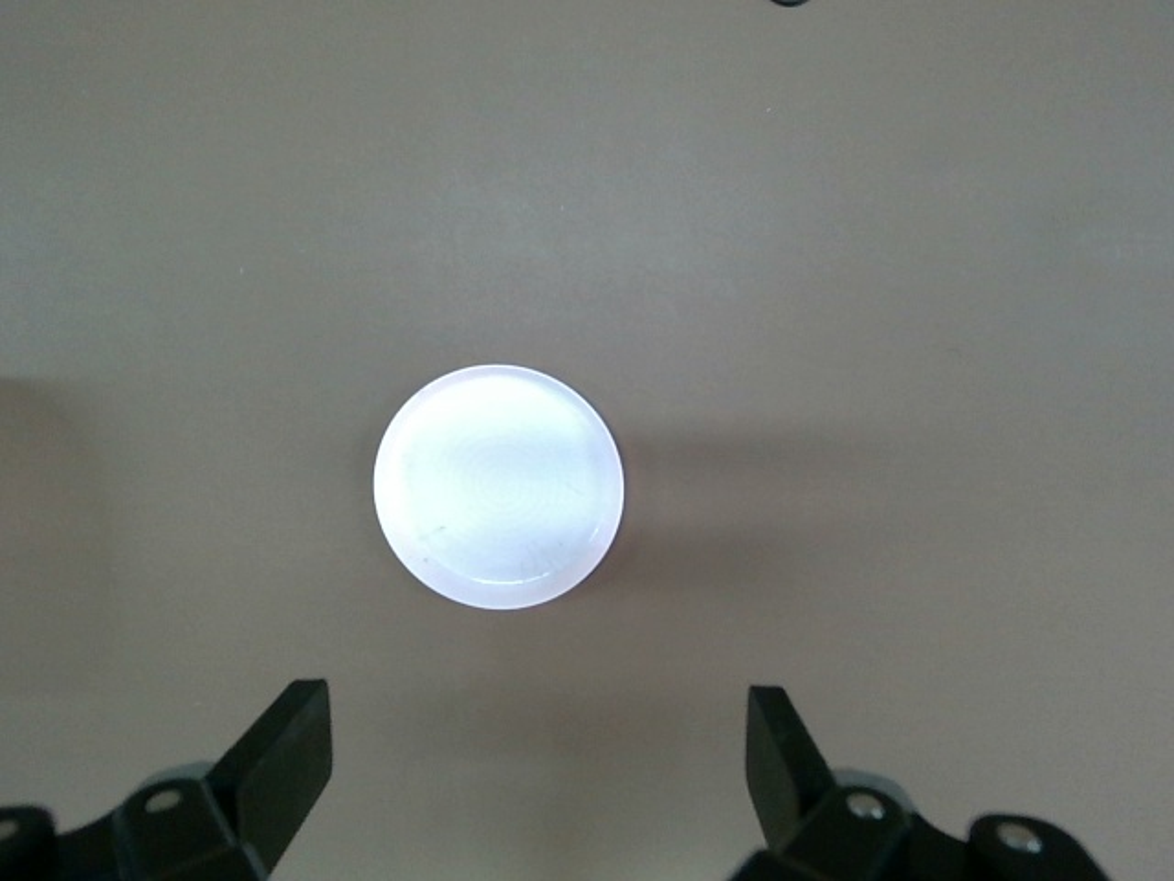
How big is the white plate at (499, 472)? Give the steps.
Physical size ≈ 18.4 cm
Opposite edges: (375, 487), (622, 487)
Apparent size = 622 − 375 = 247 px
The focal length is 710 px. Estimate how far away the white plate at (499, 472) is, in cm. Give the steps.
Depth = focal length × physical size ÷ apparent size = 710 × 18.4 ÷ 247 = 52.9 cm
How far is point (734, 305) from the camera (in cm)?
51.6
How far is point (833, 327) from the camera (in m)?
0.517
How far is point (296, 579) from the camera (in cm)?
55.6
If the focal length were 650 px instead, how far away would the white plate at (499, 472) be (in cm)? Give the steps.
Depth = focal length × physical size ÷ apparent size = 650 × 18.4 ÷ 247 = 48.4 cm
